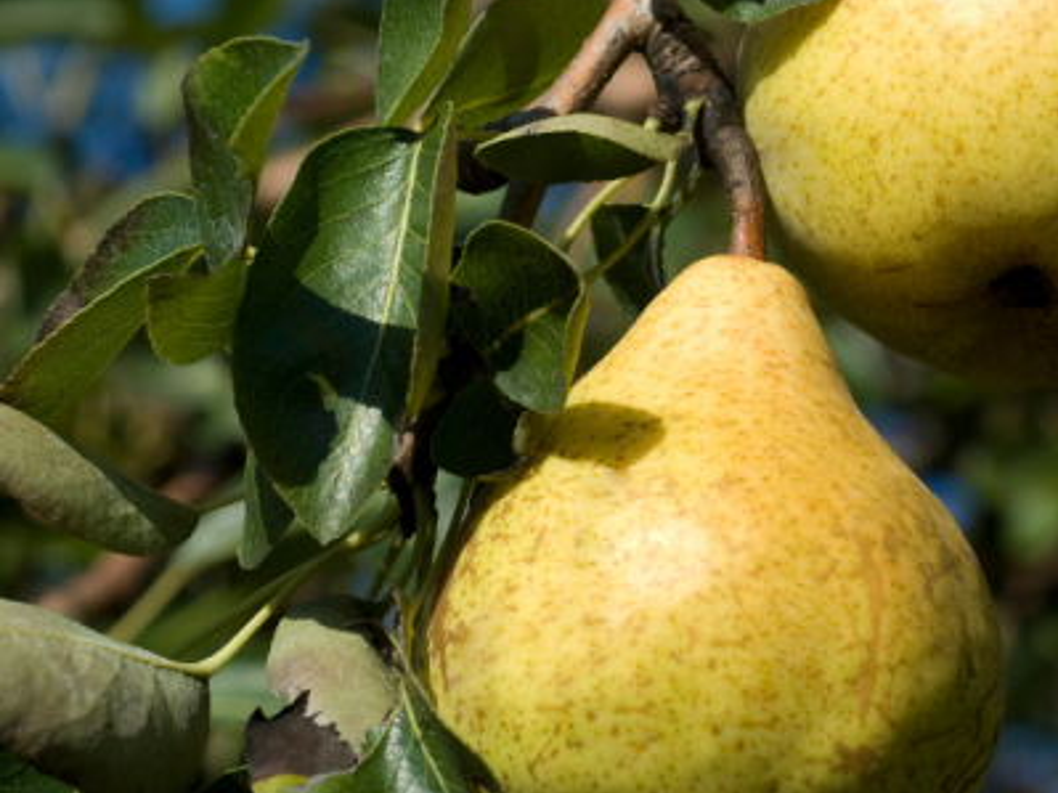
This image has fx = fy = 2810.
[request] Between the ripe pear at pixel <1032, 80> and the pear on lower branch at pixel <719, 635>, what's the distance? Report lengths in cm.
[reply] approx. 9.1 centimetres
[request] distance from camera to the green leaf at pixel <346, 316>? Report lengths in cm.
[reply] approx. 37.3 centimetres
